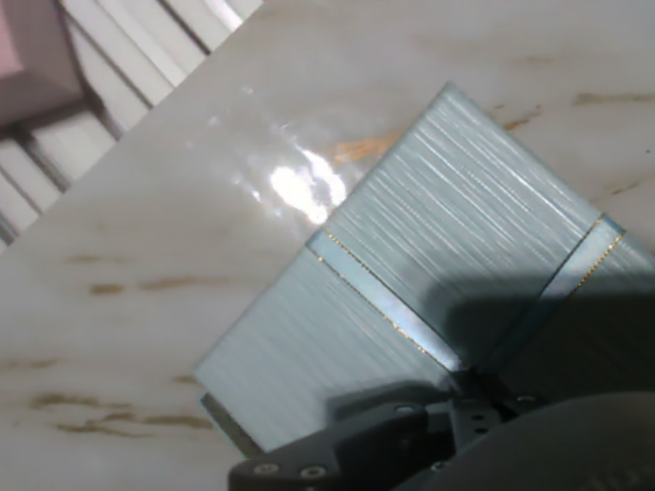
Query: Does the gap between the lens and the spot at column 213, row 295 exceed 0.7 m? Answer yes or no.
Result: no
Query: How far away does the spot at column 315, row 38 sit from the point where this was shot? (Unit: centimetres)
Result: 36.5 cm
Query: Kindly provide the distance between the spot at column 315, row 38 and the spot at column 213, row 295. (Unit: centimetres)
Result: 16.3 cm
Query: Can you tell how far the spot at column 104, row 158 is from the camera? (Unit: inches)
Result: 14.8 in
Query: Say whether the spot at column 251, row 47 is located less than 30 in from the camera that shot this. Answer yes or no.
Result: yes
